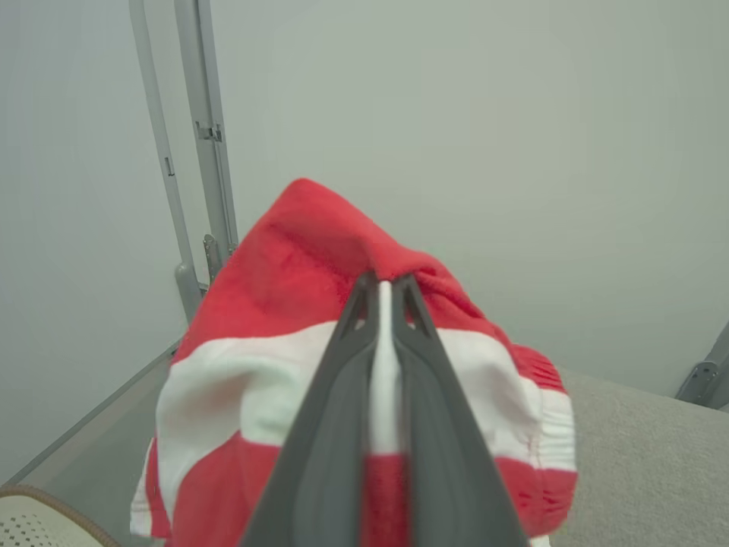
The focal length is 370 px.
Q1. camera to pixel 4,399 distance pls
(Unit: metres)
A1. Looks like 0.512 metres.

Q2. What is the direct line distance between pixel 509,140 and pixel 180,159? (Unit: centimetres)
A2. Just about 59.0 centimetres.

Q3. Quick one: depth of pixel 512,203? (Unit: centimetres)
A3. About 61.0 centimetres.

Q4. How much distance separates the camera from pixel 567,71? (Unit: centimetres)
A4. It's roughly 49.7 centimetres from the lens.

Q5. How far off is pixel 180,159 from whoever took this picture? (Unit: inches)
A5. 27.5 inches from the camera.

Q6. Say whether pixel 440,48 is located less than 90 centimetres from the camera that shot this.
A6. yes

